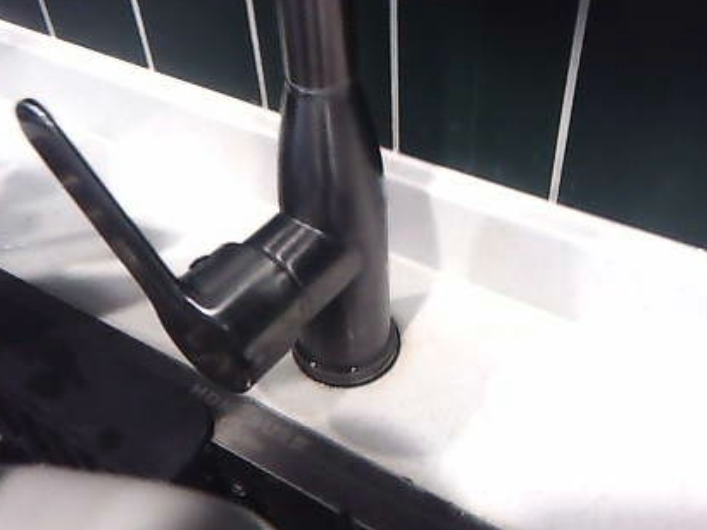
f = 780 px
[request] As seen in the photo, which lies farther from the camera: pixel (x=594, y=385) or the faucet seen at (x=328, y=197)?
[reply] Pixel (x=594, y=385).
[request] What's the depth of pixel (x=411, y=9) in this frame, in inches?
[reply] Around 12.7in.
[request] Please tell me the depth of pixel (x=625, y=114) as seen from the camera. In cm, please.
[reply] Around 29.7cm.
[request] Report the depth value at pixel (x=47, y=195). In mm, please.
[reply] Around 445mm.
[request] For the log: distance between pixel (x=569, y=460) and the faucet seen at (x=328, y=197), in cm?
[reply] Around 14.3cm.
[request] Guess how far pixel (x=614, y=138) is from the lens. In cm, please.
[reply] Around 30.6cm.
